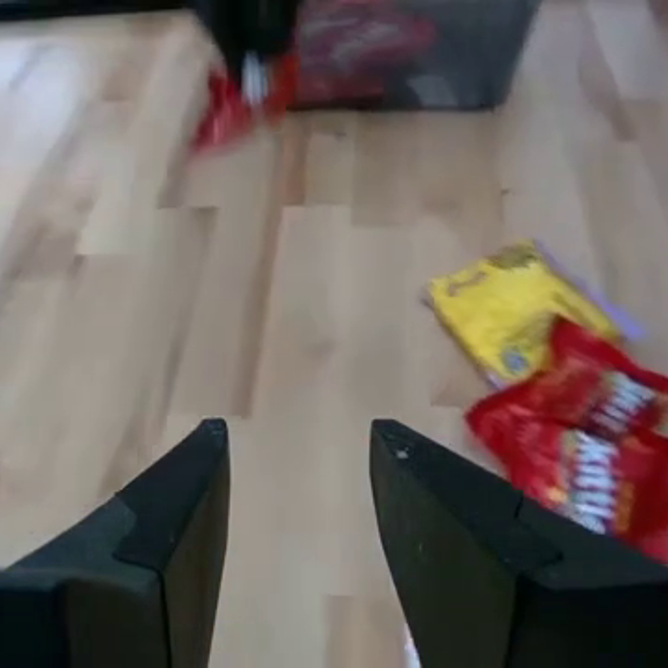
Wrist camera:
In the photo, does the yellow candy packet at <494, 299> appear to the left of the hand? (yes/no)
no
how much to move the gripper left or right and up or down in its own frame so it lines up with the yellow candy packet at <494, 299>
11.4 cm right, 2.9 cm down
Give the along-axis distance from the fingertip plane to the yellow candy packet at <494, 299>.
approx. 19.6 cm
